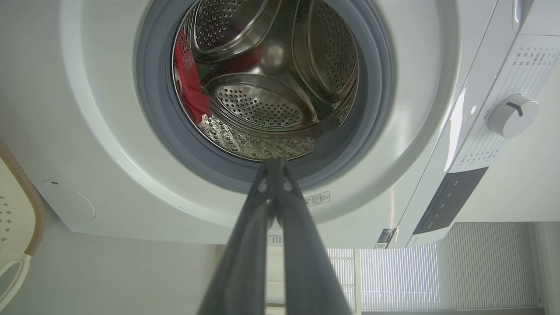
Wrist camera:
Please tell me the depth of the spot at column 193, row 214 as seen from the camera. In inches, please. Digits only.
15.9
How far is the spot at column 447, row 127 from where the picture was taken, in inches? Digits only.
11.6
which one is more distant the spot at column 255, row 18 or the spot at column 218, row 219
spot at column 255, row 18
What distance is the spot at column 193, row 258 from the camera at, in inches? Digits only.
47.3
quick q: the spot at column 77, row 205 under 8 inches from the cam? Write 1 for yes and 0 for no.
0
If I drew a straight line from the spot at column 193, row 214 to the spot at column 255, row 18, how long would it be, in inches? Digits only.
19.9
